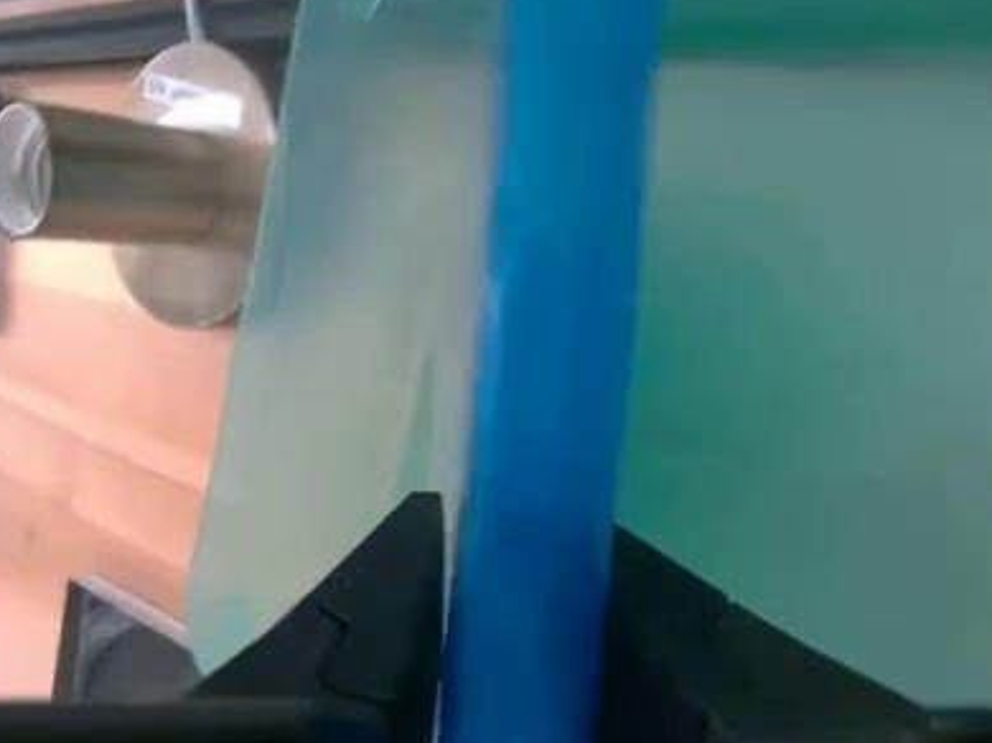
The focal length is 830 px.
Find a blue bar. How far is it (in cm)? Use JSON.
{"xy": [583, 13], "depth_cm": 7.3}
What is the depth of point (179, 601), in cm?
31.1
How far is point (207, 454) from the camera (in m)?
0.305
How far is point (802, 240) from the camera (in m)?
0.187
